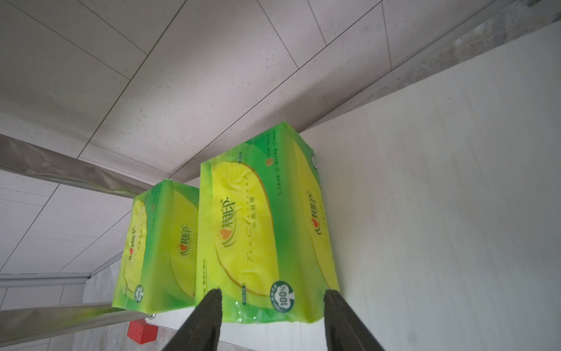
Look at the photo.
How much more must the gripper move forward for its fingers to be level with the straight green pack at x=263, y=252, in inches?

1.4 inches

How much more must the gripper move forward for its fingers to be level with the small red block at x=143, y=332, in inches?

5.9 inches

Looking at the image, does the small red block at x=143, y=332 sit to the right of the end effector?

No

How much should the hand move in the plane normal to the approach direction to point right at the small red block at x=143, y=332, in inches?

Left 9.5 inches, then down 11.9 inches

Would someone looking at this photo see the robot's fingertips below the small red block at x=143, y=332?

No

